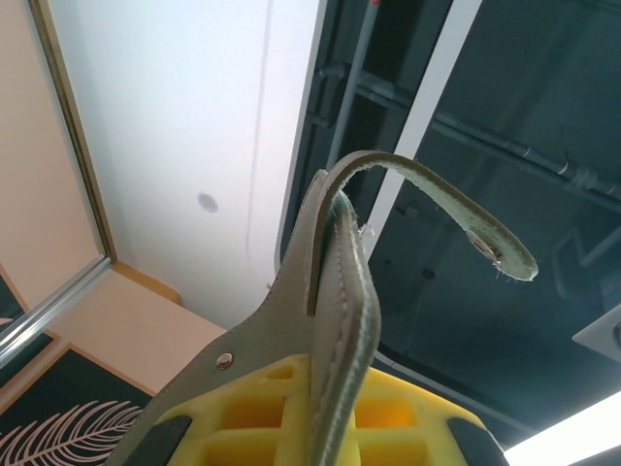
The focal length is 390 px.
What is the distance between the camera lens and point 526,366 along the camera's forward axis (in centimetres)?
283.7

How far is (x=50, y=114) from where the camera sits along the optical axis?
0.69 m

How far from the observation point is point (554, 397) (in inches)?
111.45

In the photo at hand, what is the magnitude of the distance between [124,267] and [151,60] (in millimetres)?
2240

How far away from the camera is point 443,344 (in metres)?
3.02

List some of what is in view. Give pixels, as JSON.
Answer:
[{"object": "cover", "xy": [339, 291]}]

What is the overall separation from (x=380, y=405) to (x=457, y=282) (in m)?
2.93

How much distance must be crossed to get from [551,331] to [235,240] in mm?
2230

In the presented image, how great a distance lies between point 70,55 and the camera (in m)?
2.16

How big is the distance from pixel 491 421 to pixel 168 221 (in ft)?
9.05

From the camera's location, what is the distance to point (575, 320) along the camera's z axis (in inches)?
96.46

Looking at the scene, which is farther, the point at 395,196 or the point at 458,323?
the point at 458,323

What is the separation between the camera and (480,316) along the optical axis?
2.80 meters

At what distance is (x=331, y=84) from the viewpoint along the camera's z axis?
1873mm

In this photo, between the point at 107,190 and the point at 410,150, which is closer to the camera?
the point at 410,150

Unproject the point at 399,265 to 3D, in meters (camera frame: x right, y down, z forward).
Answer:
(0.704, 0.235, 2.985)

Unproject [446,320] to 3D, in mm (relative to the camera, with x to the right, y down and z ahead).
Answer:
(1077, 667, 2983)

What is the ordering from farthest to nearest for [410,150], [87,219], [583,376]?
1. [583,376]
2. [410,150]
3. [87,219]
